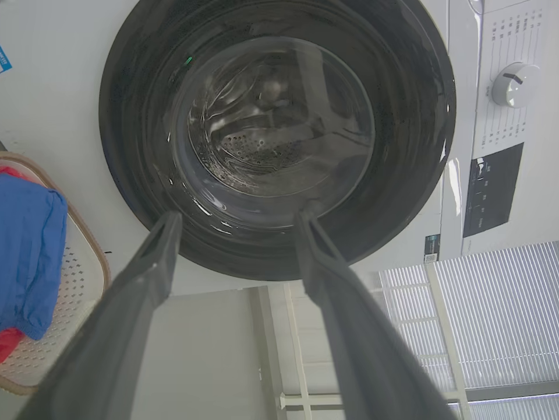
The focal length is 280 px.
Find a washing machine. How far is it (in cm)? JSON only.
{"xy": [239, 111], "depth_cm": 45.8}
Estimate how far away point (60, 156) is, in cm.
49.4
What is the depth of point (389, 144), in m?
0.395
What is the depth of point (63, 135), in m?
0.470
